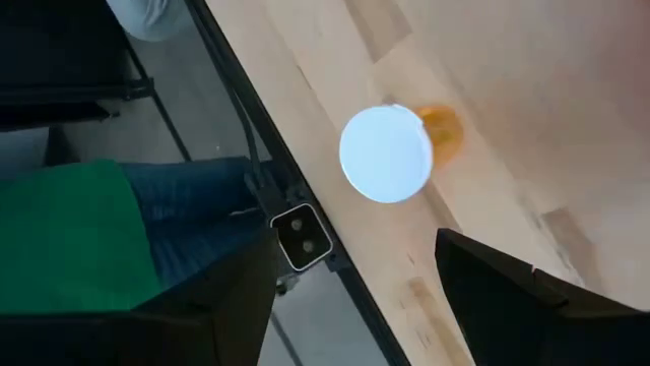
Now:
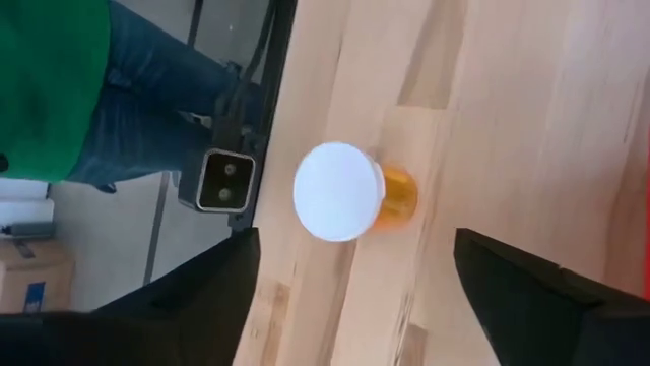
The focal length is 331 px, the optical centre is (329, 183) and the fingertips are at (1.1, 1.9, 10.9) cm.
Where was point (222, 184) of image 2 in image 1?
[300, 240]
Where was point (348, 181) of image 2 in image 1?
[387, 135]
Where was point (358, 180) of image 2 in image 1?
[393, 127]
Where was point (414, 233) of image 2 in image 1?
[478, 142]
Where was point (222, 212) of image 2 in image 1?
[317, 262]
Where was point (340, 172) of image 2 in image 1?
[375, 135]
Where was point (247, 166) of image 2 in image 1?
[307, 212]
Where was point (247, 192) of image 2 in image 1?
[324, 233]
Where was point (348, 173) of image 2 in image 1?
[382, 129]
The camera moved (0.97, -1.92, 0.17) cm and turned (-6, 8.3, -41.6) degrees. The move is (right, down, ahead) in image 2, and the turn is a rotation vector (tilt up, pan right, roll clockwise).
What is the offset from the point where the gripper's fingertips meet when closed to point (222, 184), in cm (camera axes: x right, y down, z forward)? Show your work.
Match in image 1: (300, 240)
Lens distortion: small
Without the rotation = (300, 240) rotated by (6, -8.3, 41.6) degrees = (236, 158)
Shift in y = 158 − 184 = -26 px
Pixels from centre = 158 − 183 = -25 px
Depth = (focal length × move down − pixels from centre × move ahead) ÷ shift = (331 × (-1.92) − (-25) × 0.17) ÷ (-26) = (-635.52 − (-4.25)) ÷ (-26) = -631.27 ÷ (-26) = 24.3 cm
Right of the camera = (x − centre x) × depth ÷ focal length = (222 − 329) × 24.3 ÷ 331 = -7.9 cm
Down from the camera = (y − centre y) × depth ÷ focal length = (184 − 183) × 24.3 ÷ 331 = 0.1 cm
From the fingertips = (right, down, depth) − fingertips = (-7.9, 0.1, 24.3) − (1.1, 1.9, 10.9) = (-9.0, -1.8, 13.4) cm
Between the fingers? no
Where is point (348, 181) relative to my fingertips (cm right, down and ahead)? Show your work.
Match in image 1: (387, 135)
Lens distortion: small
Without the rotation = (387, 135) rotated by (6, -8.3, 41.6) degrees = (372, 137)
Shift in y = 137 − 181 = -44 px
Pixels from centre = 137 − 183 = -46 px
Depth = (focal length × move down − pixels from centre × move ahead) ÷ shift = (331 × (-1.92) − (-46) × 0.17) ÷ (-44) = (-635.52 − (-7.82)) ÷ (-44) = -627.7 ÷ (-44) = 14.3 cm
Right of the camera = (x − centre x) × depth ÷ focal length = (348 − 329) × 14.3 ÷ 331 = 0.8 cm
Down from the camera = (y − centre y) × depth ÷ focal length = (181 − 183) × 14.3 ÷ 331 = -0.1 cm
From the fingertips = (right, down, depth) − fingertips = (0.8, -0.1, 14.3) − (1.1, 1.9, 10.9) = (-0.3, -2.0, 3.4) cm
Between the fingers? no
